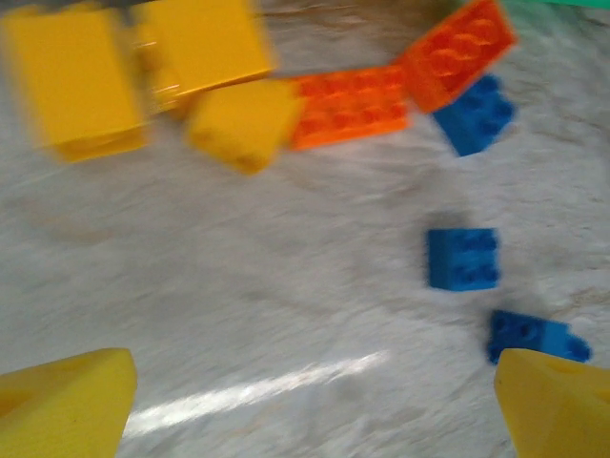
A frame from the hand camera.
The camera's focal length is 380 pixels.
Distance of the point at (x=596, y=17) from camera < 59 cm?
Yes.
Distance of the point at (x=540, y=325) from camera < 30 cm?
Yes.
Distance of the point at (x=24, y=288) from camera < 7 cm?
No.
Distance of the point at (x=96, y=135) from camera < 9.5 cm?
No.
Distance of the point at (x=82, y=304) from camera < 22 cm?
Yes.
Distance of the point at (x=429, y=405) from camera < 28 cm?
Yes.
